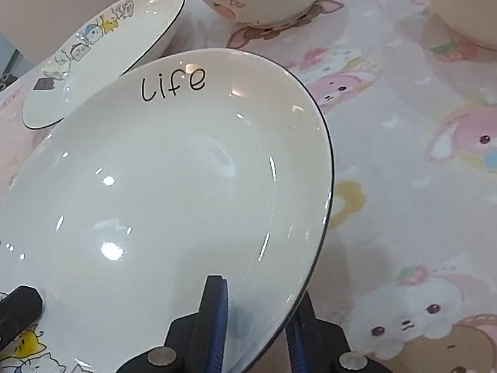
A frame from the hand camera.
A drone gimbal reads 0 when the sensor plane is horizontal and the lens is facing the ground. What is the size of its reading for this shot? Approx. 38 deg
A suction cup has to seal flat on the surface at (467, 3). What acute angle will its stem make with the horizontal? Approx. 19 deg
